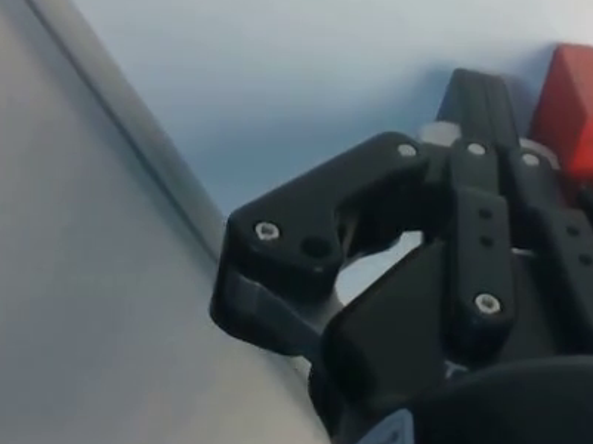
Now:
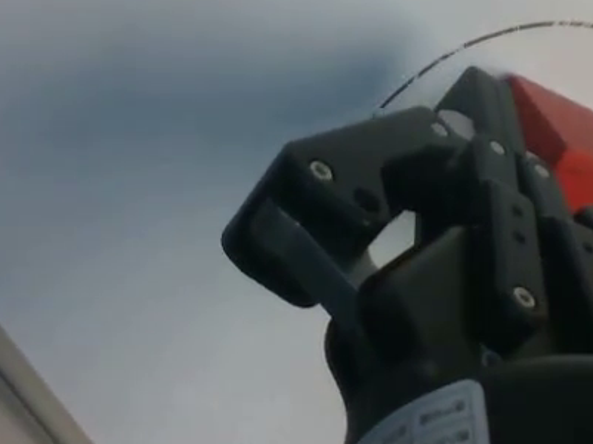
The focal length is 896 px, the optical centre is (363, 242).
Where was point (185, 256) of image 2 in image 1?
hidden
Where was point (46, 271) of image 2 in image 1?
hidden
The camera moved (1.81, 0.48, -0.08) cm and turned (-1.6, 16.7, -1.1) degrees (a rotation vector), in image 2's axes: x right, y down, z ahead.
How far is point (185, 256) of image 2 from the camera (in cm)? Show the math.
In image 1: hidden, so can't triangulate
Depth by eye ≈ 32.8 cm
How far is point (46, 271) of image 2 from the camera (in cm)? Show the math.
In image 1: hidden, so can't triangulate
Depth by eye ≈ 31.9 cm
